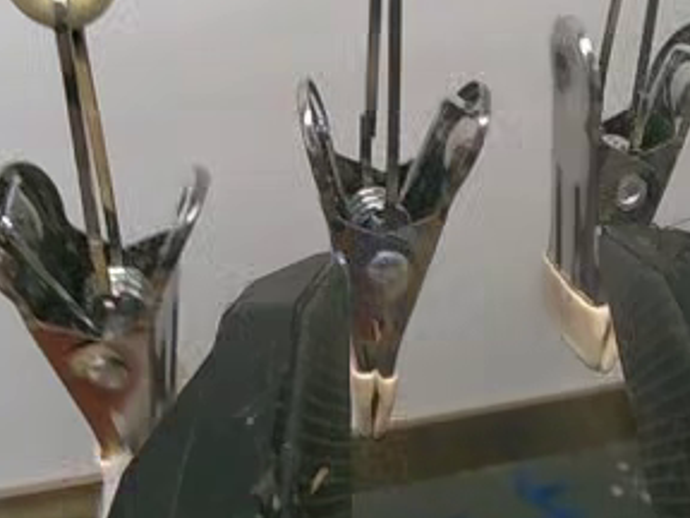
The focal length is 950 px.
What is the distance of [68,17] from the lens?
161 millimetres

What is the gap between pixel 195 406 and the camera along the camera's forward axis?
0.078m

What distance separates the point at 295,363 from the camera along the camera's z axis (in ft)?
0.265

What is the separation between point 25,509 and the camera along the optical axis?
3.280ft

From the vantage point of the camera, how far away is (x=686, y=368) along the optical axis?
0.074 metres
